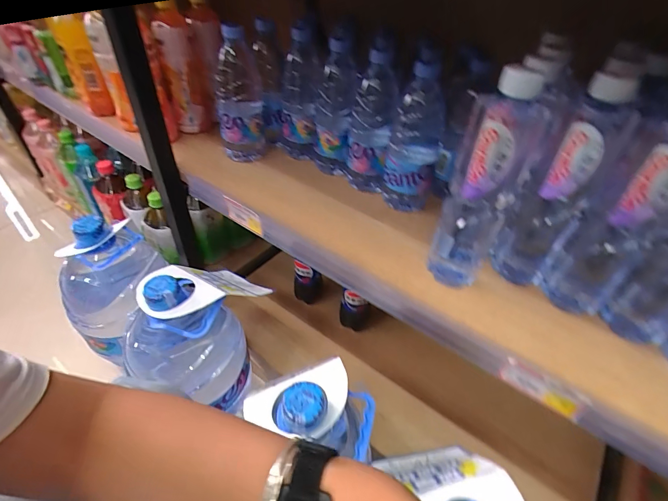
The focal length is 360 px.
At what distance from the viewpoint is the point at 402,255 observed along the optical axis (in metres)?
0.461

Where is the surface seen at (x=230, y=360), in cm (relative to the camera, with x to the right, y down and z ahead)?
(-19.7, 20.9, 67.8)

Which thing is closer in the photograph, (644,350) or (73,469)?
(73,469)

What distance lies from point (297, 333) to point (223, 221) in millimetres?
311

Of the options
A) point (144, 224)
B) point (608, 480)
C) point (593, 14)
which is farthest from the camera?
point (144, 224)

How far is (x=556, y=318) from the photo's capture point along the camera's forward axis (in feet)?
1.272

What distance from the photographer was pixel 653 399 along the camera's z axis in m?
0.332

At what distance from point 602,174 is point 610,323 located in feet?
0.560

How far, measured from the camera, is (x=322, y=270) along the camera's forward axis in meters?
0.468

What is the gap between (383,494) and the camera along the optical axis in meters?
0.205

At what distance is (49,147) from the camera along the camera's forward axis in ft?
3.165

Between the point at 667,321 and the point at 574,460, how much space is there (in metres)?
0.363

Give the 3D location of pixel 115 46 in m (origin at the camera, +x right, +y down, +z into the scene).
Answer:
(-0.256, -0.239, 0.418)

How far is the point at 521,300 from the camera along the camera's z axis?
40.4 cm

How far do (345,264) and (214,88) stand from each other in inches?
16.53

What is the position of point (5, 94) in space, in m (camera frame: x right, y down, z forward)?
(-0.942, -0.447, 1.022)

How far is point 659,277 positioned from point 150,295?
58.8 cm

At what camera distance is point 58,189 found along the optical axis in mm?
1092

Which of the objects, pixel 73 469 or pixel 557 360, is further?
pixel 557 360

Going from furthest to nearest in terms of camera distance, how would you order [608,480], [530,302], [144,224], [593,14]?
[144,224] > [608,480] > [593,14] > [530,302]

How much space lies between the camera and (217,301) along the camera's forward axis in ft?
1.696

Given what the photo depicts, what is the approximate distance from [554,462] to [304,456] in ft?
1.910

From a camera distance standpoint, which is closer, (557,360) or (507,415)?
(557,360)
